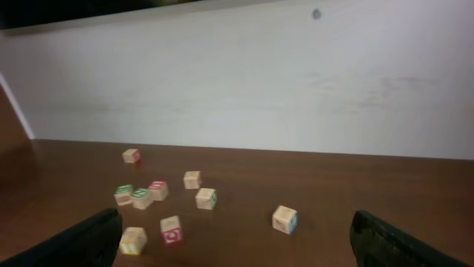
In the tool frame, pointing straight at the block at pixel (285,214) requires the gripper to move down.
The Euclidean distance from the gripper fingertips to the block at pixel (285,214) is 13.2 in.
